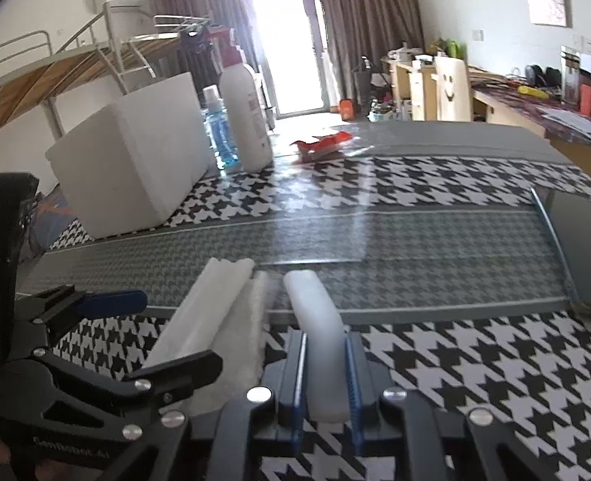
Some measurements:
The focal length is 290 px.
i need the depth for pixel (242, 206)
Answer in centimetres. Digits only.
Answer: 30.3
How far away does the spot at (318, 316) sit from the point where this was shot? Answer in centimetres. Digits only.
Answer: 13.5
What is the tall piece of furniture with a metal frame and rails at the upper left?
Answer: A loft or bunk bed
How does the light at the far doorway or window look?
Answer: It is very bright and washed out compared with the rest of the room.
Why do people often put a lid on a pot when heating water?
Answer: The lid keeps heat in, so the water boils faster.
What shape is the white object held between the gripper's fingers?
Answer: Long with a rounded end
